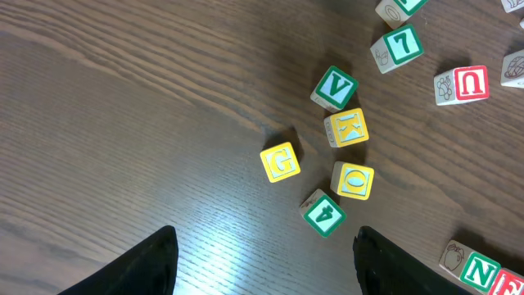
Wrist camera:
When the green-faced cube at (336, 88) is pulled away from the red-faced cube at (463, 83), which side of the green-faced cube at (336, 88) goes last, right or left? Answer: right
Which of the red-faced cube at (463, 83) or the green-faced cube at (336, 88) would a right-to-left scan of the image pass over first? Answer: the red-faced cube
